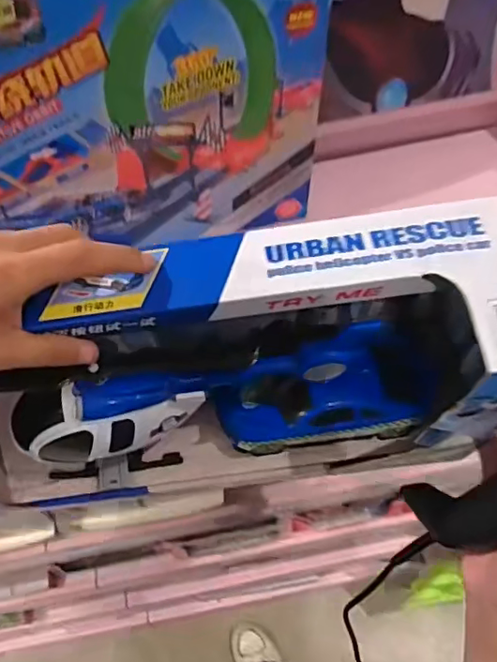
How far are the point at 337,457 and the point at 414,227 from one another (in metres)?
0.18

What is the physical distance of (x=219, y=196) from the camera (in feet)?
1.95

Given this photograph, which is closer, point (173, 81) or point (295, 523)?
point (173, 81)

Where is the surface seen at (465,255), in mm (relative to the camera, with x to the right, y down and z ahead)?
(119, -40, 322)

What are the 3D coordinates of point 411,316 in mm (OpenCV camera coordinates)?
(121, -8, 431)

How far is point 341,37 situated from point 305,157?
11.6 centimetres

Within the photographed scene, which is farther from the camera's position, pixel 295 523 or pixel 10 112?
pixel 295 523

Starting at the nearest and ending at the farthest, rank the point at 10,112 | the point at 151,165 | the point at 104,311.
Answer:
the point at 104,311 < the point at 10,112 < the point at 151,165

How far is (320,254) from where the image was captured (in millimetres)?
329

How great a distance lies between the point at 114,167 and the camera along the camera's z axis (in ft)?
1.74

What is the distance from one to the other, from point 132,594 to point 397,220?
105.5cm

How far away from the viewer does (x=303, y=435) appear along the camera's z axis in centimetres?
40.9

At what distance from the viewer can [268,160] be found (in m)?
0.57

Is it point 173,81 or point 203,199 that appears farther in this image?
point 203,199

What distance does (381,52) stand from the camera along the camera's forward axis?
59.4 cm

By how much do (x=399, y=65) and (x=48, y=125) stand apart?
370mm

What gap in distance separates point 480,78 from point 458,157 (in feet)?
0.36

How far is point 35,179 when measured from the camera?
1.695 ft

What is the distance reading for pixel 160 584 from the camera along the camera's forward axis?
3.694 feet

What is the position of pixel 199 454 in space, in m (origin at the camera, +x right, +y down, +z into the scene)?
(-0.041, 0.101, 0.435)

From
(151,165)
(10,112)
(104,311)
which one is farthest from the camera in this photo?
(151,165)

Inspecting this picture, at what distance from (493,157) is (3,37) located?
56.2 cm

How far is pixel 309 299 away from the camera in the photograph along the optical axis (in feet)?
1.07
